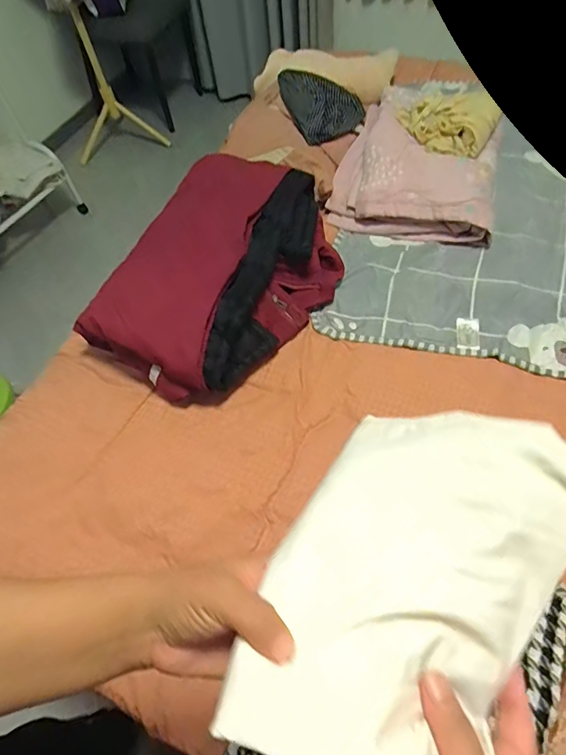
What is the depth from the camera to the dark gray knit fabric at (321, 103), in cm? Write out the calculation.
Edges: (285, 107), (363, 107)
Actual size parallel to the image plane ≈ 18.8 cm
Size in pixels = 363 - 285 = 78 px
Focal length ≈ 450 px
Depth = focal length * actual size / size in pixels = 450 * 18.8 / 78 = 108.5 cm
